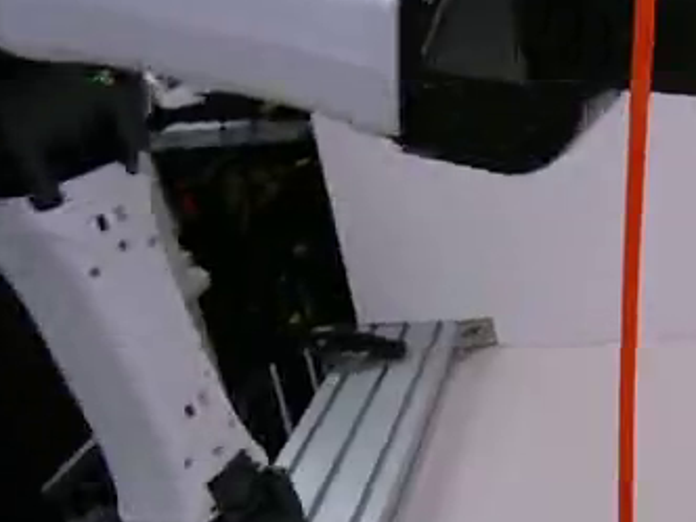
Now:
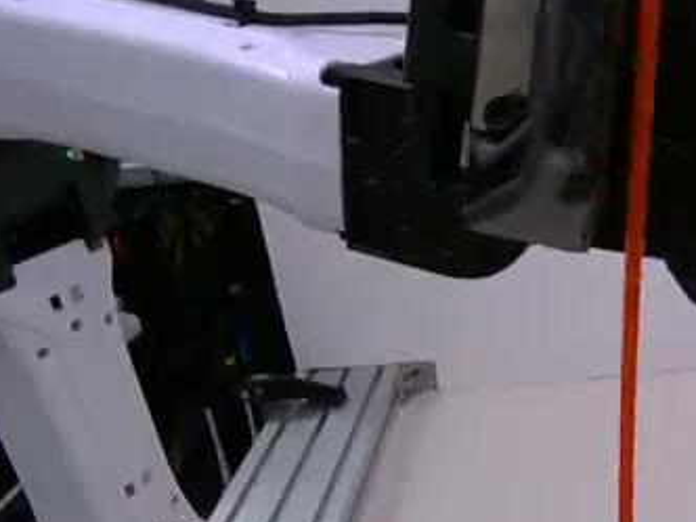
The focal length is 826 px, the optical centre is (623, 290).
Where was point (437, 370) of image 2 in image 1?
[495, 325]
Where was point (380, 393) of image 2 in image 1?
[440, 347]
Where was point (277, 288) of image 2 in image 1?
[340, 242]
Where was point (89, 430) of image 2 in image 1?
[158, 363]
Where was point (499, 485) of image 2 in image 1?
[556, 441]
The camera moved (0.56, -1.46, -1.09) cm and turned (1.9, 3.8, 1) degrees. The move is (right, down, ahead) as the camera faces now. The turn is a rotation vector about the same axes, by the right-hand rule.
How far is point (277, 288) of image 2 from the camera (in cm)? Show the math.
In image 1: (340, 242)
Lens distortion: small
Corrected for the turn = (340, 242) rotated by (-1.9, -3.8, -1) degrees = (277, 274)
Parallax in y = 274 - 288 = -14 px
Pixels from centre = 274 - 290 = -16 px
Depth = (focal length * move down - pixels from centre * move ahead) / parallax = (826 * (-1.46) - (-16) * (-1.09)) / (-14) = (-1205.96 - 17.44) / (-14) = -1223.4 / (-14) = 87.4 cm
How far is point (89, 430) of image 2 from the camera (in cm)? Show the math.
In image 1: (158, 363)
Lens distortion: too large to triangulate
Depth by eye: about 38.8 cm
